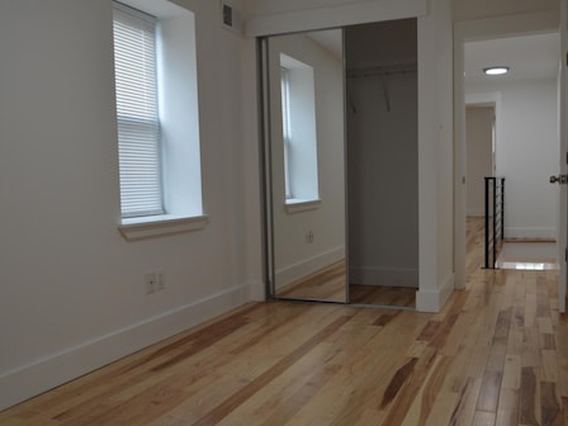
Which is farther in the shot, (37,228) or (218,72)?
(218,72)

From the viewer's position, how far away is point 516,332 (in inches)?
129

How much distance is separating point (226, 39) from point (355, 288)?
2230 mm

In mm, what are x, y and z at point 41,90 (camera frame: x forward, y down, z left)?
(2615, -556, 1100)

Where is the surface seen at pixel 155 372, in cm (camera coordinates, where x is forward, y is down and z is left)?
(283, 79, 63)

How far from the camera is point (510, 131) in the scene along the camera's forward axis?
8653mm

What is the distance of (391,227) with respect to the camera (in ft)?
15.5

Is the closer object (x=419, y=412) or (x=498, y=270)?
(x=419, y=412)

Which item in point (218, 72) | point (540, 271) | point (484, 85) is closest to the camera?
point (218, 72)

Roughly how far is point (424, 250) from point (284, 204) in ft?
3.69

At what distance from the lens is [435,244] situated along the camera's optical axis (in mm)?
3793

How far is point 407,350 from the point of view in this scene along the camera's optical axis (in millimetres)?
3010

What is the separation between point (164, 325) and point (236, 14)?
228 centimetres

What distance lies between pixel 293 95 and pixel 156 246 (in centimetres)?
161

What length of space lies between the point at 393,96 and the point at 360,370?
2577 mm

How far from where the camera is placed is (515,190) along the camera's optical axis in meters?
8.71

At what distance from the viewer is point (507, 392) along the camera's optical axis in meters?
2.39

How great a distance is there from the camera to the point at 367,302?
4.21 meters

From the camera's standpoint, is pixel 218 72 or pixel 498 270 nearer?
pixel 218 72

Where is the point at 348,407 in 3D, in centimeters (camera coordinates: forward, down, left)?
(230, 80, -26)

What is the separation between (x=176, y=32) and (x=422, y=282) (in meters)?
2.35

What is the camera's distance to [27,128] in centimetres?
255

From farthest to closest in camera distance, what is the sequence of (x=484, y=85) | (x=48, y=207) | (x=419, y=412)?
1. (x=484, y=85)
2. (x=48, y=207)
3. (x=419, y=412)
